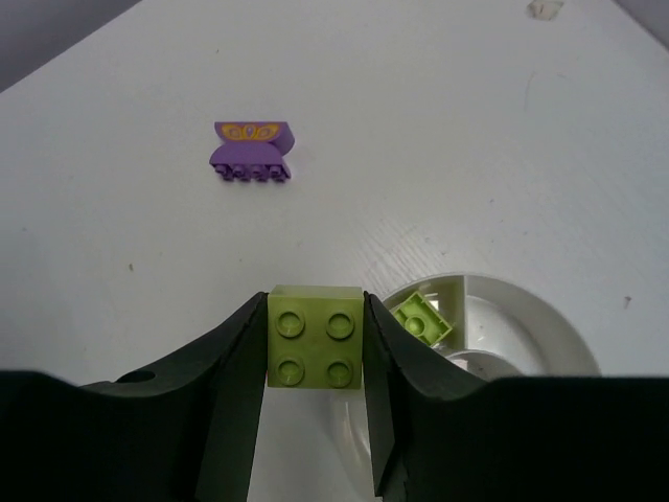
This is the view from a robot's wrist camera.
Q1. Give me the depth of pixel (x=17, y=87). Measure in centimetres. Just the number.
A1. 42.4

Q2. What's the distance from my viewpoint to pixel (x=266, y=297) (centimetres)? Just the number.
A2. 13.7

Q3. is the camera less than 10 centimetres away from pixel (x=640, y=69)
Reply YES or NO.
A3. NO

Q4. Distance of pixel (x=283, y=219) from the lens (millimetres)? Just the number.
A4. 356

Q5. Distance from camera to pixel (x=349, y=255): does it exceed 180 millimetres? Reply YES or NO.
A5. YES

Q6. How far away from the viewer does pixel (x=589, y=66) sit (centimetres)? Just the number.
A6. 35.0

